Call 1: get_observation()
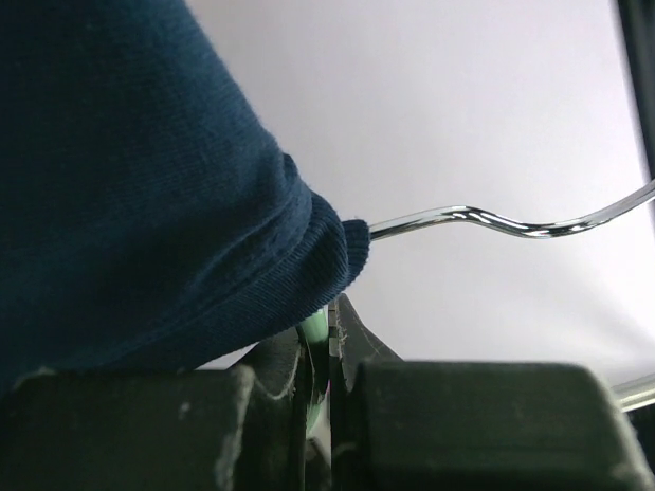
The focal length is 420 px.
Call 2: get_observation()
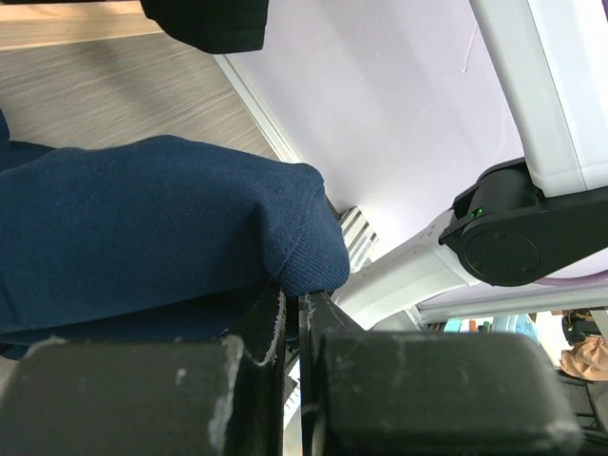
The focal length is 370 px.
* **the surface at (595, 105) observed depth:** 21 cm
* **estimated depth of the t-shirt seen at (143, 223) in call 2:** 15 cm
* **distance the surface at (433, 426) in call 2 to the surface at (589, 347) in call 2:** 158 cm
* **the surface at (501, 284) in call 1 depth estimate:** 66 cm
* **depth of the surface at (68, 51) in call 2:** 47 cm
